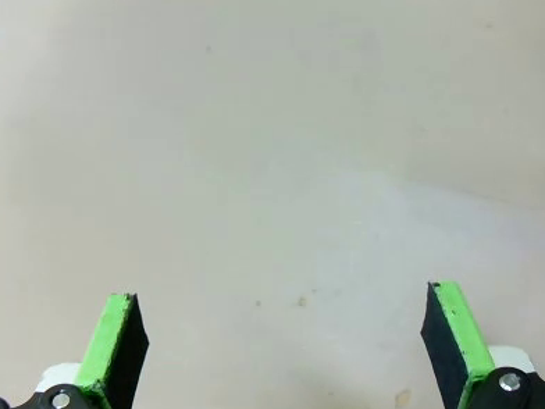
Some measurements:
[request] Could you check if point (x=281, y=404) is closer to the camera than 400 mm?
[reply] Yep.
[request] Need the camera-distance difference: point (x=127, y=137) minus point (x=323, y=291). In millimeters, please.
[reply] ~76 mm.
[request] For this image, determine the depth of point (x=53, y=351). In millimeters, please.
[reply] ~337 mm.
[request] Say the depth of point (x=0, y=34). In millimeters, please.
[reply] ~466 mm.
